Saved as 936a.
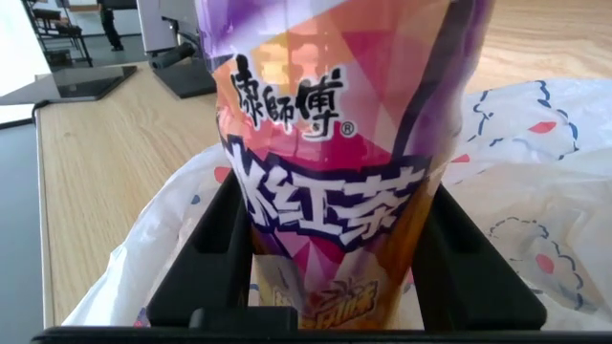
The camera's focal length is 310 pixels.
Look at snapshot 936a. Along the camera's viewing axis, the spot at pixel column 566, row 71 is 285 mm out.
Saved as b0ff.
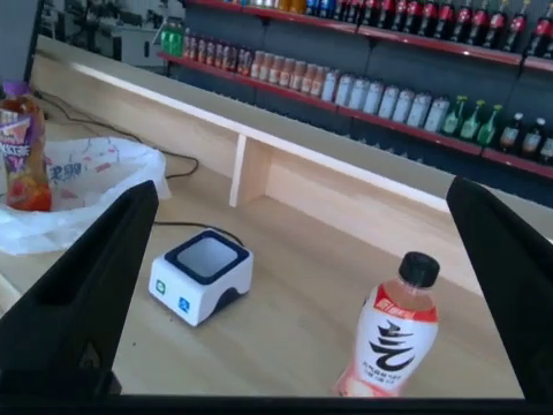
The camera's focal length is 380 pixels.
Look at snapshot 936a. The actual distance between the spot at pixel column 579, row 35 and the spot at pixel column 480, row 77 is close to 88 mm.
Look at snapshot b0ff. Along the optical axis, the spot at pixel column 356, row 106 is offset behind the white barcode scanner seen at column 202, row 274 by 1662 mm.
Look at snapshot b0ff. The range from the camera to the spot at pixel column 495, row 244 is 100 mm.
